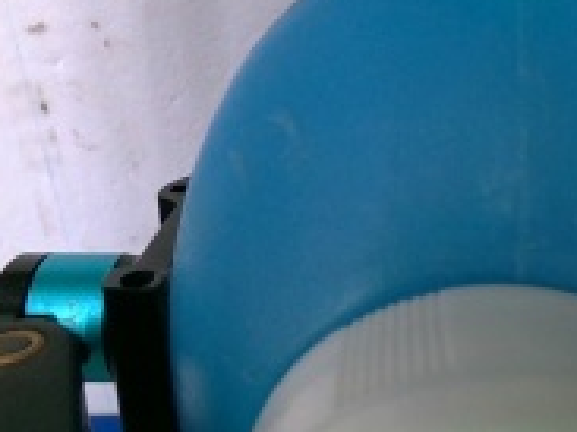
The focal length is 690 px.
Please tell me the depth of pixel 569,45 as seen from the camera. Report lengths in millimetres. 75 mm.
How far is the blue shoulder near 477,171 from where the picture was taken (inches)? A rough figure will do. 3 in.
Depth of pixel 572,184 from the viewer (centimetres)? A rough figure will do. 7 cm.
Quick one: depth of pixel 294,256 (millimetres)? 79 mm.
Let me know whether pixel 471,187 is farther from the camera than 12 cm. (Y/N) N.
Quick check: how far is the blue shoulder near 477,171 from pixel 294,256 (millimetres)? 23 mm.
